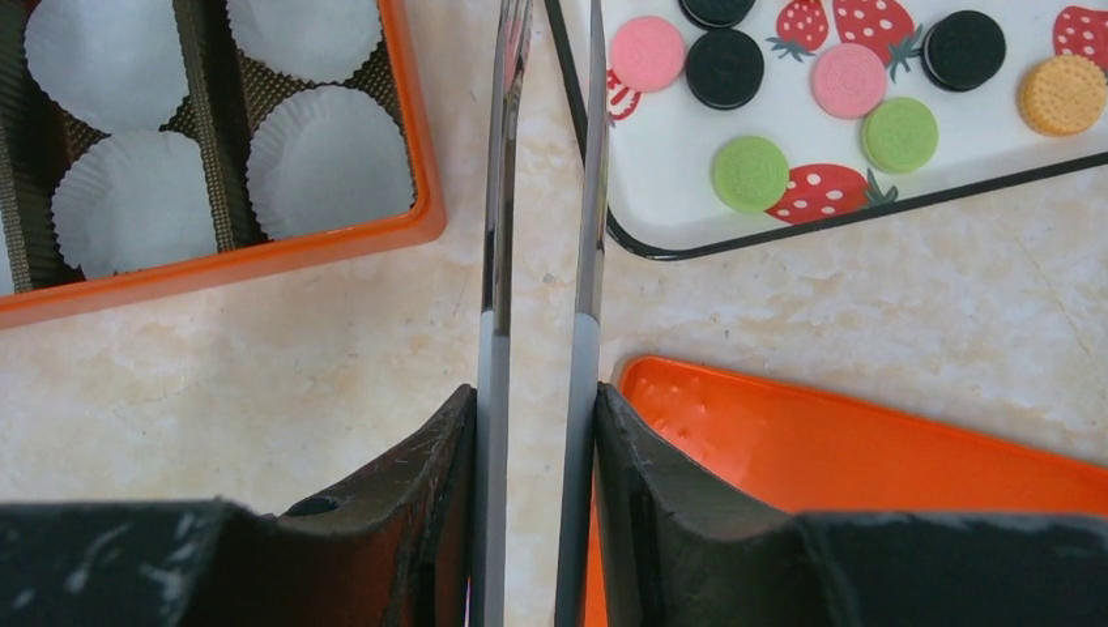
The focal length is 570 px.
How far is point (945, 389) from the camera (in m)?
0.339
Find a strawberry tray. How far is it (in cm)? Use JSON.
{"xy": [670, 221], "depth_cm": 33.6}
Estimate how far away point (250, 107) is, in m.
0.325
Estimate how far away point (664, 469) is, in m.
0.090
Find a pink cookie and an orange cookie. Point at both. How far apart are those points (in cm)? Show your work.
Pink cookie: at (848, 72), depth ≈ 33.5 cm
Orange cookie: at (1064, 90), depth ≈ 33.5 cm
Offset across the image ≈ 13.0 cm
Depth offset = 33.5 − 33.5 = 0.0 cm
Distance = √(offset across the image² + depth offset²) = √(13.0² + 0.0²) = 13.0 cm
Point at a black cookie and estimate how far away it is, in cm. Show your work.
Pixel: (963, 42)
Edge pixels: (923, 51), (1005, 51)
Apparent span = 1005 − 923 = 82 px
Real span ≈ 4.7 cm
Distance = focal length × real span / apparent span = 570 × 4.7 / 82 = 32.7 cm
